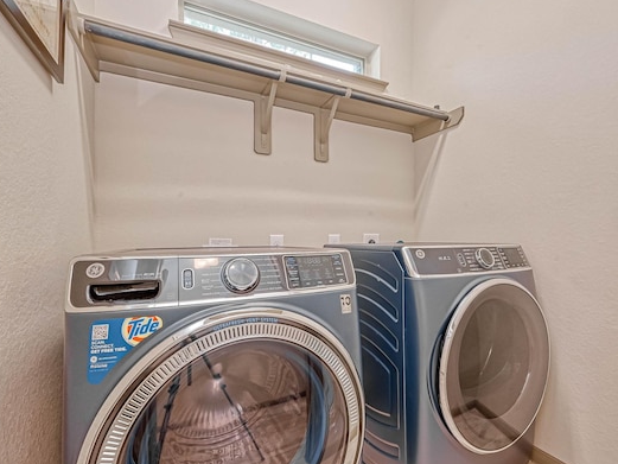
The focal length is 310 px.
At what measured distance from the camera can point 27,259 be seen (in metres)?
0.69

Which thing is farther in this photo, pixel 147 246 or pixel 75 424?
pixel 147 246

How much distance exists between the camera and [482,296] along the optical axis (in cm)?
101

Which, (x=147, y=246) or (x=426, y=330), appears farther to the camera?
(x=147, y=246)

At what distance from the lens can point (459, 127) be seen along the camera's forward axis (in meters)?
1.63

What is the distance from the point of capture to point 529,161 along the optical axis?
1.30 m

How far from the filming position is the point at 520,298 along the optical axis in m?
1.08

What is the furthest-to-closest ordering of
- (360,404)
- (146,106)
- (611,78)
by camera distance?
1. (146,106)
2. (611,78)
3. (360,404)

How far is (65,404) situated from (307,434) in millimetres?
560

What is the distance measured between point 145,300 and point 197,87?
3.97 ft

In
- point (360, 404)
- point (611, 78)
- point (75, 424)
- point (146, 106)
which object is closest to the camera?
point (75, 424)

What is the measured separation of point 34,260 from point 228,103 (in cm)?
112

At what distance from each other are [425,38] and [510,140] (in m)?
0.97

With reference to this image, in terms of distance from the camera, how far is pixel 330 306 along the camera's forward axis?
81 cm

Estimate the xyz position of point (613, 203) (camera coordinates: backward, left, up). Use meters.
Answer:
(-1.02, -1.07, 0.10)

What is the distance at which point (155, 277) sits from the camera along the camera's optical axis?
67 centimetres

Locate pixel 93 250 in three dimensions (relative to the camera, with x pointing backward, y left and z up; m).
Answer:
(-1.28, 0.87, -0.08)

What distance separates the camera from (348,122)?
184cm

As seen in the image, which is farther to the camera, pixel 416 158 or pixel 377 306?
pixel 416 158

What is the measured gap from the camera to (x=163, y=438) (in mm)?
699

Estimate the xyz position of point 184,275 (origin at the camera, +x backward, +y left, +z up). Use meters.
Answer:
(-0.69, 0.27, -0.10)

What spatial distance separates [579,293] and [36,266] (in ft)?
5.60

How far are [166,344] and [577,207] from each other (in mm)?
1446
